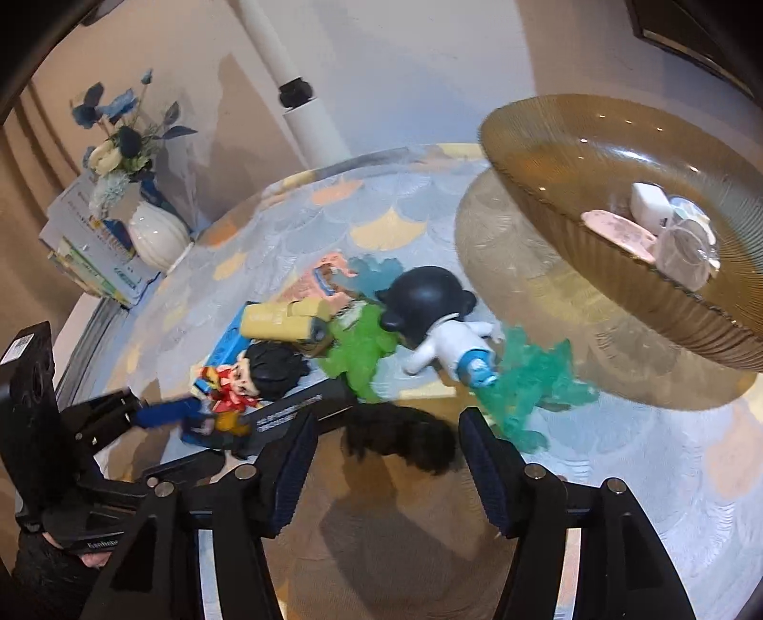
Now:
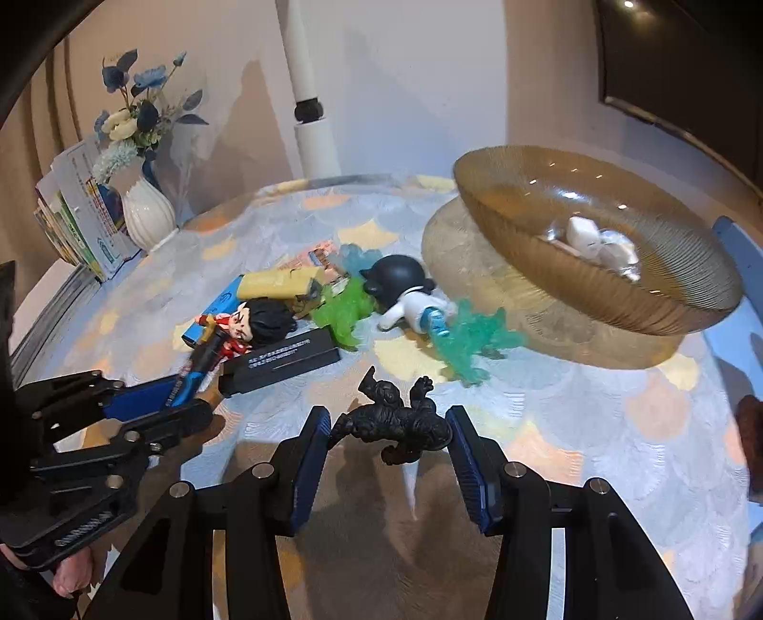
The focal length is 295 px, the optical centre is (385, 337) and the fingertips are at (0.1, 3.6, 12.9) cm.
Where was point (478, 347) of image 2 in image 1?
[534, 402]
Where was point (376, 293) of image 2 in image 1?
[397, 327]
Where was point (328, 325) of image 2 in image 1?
[343, 372]
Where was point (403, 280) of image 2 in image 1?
[431, 305]
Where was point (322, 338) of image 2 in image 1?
[335, 393]
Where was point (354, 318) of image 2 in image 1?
[374, 359]
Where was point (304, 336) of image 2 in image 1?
[314, 390]
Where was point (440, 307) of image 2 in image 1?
[484, 343]
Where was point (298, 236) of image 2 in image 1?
[306, 244]
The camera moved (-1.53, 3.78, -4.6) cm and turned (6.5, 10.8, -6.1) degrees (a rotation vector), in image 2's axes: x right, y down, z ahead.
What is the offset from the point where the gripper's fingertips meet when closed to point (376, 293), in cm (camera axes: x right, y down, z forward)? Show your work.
Match in image 1: (397, 327)
Lens distortion: small
Corrected for the turn = (397, 327) rotated by (-6.5, -10.8, 6.1) degrees = (340, 359)
Disparity in y = 359 - 293 = 66 px
Pixels from centre = 359 - 337 = 22 px
Depth = (focal length * move down - pixels from centre * move ahead) / disparity = (295 * 3.78 - 22 * (-4.6)) / 66 = (1115.1 - (-101.2)) / 66 = 1216.3 / 66 = 18.4 cm
Right of the camera = (x - centre x) * depth / focal length = (376 - 385) * 18.4 / 295 = -0.6 cm
Down from the camera = (y - centre y) * depth / focal length = (293 - 337) * 18.4 / 295 = -2.7 cm
From the fingertips = (right, down, depth) - fingertips = (-0.6, -2.7, 18.4) - (0.1, 3.6, 12.9) = (-0.7, -6.3, 5.5) cm
Is that point where the fingertips would close? no
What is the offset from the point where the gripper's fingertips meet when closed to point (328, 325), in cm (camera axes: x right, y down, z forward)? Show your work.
Match in image 1: (343, 372)
Lens distortion: small
Corrected for the turn = (343, 372) rotated by (-6.5, -10.8, 6.1) degrees = (277, 401)
Disparity in y = 401 - 325 = 76 px
Pixels from centre = 401 - 337 = 64 px
Depth = (focal length * move down - pixels from centre * move ahead) / disparity = (295 * 3.78 - 64 * (-4.6)) / 76 = (1115.1 - (-294.4)) / 76 = 1409.5 / 76 = 18.5 cm
Right of the camera = (x - centre x) * depth / focal length = (328 - 385) * 18.5 / 295 = -3.6 cm
Down from the camera = (y - centre y) * depth / focal length = (325 - 337) * 18.5 / 295 = -0.8 cm
From the fingertips = (right, down, depth) - fingertips = (-3.6, -0.8, 18.5) - (0.1, 3.6, 12.9) = (-3.7, -4.4, 5.6) cm
Is that point where the fingertips would close? no
